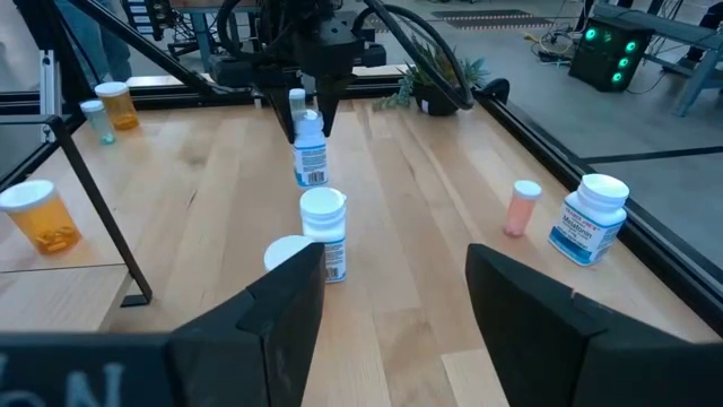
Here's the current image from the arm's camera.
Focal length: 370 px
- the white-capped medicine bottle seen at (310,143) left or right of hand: Left.
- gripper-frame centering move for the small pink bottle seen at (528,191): 15.9 cm to the right / 6.3 cm down.
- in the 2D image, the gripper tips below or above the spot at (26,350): Above.
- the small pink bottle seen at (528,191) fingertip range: 30.9 cm.
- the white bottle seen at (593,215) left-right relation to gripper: Right.
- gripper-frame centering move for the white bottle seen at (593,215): 20.9 cm to the right / 7.5 cm down.
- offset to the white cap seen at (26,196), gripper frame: 33.3 cm to the left / 5.9 cm down / 23.0 cm forward.
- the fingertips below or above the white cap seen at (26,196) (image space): Below.
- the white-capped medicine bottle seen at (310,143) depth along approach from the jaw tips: 31.4 cm.
